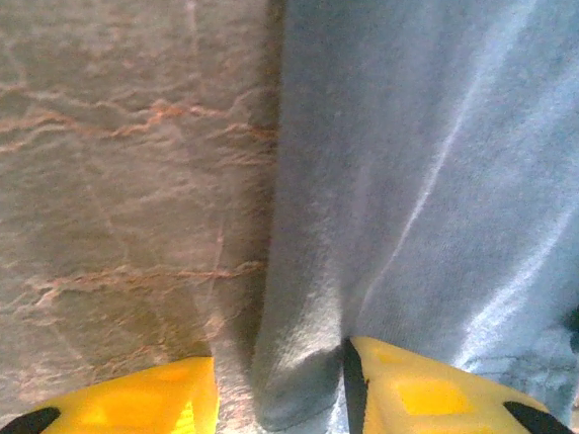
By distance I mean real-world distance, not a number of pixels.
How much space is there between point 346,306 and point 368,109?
1.80 inches

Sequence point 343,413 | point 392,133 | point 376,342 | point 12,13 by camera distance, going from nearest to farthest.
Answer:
1. point 12,13
2. point 392,133
3. point 376,342
4. point 343,413

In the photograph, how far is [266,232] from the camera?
72mm

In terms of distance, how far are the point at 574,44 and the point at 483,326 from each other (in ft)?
0.253

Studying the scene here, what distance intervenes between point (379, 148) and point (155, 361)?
0.063 meters

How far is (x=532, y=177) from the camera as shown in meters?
0.090

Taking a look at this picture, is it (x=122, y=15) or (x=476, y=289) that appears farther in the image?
(x=476, y=289)

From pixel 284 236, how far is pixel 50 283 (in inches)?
1.57

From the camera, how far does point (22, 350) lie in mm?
68

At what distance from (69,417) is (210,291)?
3.0 cm

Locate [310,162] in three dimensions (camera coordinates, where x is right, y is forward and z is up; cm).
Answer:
(0.3, 6.7, 0.9)

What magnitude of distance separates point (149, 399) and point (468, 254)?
7.8cm

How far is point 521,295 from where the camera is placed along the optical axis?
0.378 ft

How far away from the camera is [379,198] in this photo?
78 mm

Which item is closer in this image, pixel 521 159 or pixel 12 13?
pixel 12 13

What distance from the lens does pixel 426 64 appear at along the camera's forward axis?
6.5 centimetres

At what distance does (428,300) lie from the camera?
10.3cm

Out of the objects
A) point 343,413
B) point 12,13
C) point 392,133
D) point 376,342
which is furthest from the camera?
point 343,413

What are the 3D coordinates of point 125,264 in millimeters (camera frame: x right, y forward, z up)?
(-27, 65, -8)

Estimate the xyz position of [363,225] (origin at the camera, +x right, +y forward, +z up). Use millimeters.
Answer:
(15, 80, -2)

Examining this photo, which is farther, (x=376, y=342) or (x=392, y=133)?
(x=376, y=342)

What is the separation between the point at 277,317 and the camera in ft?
0.277

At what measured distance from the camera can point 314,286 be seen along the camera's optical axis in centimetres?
8.2
